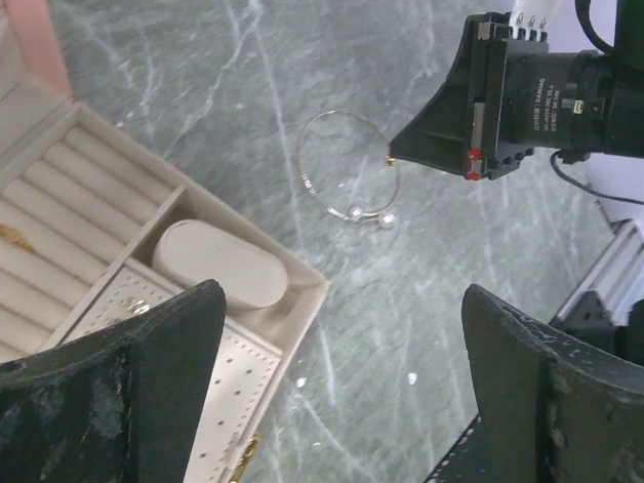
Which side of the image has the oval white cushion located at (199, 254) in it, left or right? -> left
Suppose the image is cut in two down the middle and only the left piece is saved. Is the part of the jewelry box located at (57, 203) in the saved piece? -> yes
